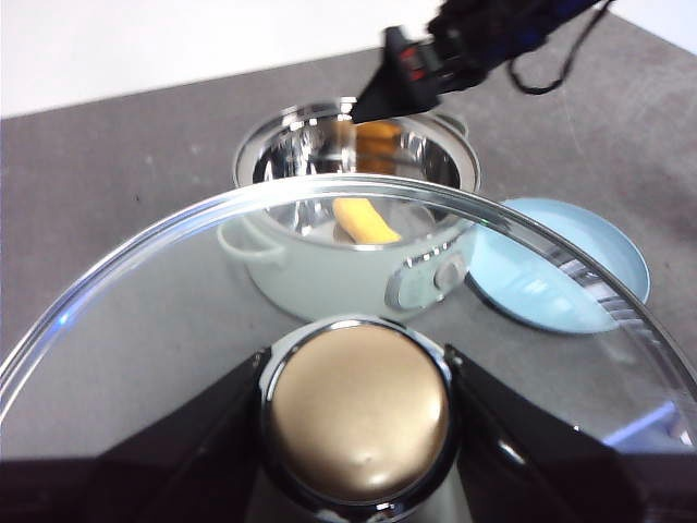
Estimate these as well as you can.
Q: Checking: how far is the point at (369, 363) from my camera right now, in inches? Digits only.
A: 4.0
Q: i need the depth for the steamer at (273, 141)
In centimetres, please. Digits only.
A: 51.5
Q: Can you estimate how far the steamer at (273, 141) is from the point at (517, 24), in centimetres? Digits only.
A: 26.7
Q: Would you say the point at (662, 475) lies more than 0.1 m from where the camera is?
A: no
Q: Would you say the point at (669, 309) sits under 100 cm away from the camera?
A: yes
